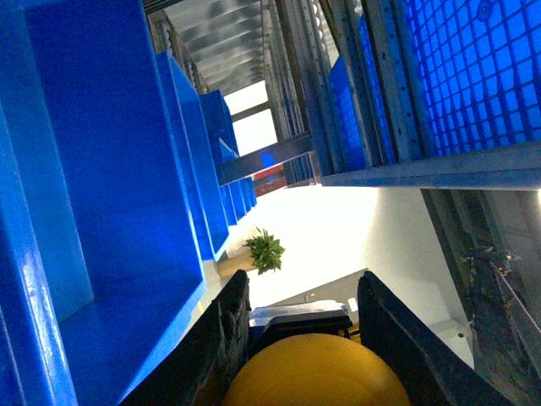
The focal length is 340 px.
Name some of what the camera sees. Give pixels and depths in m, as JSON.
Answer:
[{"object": "yellow button", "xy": [317, 374], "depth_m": 0.065}]

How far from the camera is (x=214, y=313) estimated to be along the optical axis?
3.06 inches

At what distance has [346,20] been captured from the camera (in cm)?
67.9

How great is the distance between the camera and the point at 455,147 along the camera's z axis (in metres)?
0.438

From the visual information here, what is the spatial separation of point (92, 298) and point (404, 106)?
539mm

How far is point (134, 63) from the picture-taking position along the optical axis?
1.619 ft

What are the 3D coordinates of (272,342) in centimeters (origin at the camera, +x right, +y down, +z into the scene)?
(0.1, 3.5, 8.8)

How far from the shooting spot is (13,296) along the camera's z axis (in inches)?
6.43

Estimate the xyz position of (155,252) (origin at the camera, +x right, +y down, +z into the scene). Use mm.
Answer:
(-172, 68, 508)

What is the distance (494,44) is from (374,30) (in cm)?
25.7

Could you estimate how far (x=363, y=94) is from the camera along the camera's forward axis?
679mm

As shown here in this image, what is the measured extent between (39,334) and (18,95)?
39.6 cm

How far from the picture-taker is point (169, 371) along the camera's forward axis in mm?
63

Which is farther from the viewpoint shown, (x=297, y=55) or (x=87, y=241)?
(x=297, y=55)

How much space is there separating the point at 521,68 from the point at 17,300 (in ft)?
1.331

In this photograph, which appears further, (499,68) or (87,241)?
(87,241)

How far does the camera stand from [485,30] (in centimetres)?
32.9

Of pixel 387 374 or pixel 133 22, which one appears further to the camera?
pixel 133 22
